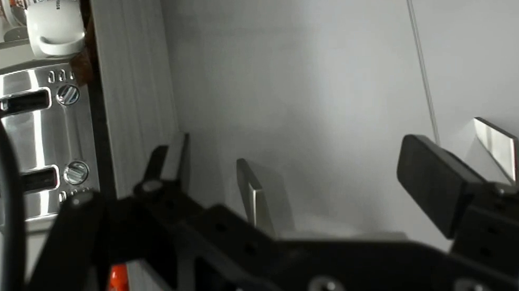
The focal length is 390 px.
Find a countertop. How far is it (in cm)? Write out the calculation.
Pixel: (133, 44)
Endpoints: (98, 55), (166, 46)
Apparent size = √((166 - 98)² + (55 - 46)²) = 69 px
Physical size ≈ 3.8 cm
Distance = focal length · physical size / apparent size = 390 · 3.8 / 69 = 21.5 cm
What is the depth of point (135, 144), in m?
0.21
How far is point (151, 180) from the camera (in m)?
0.12
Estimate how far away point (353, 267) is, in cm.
8.7
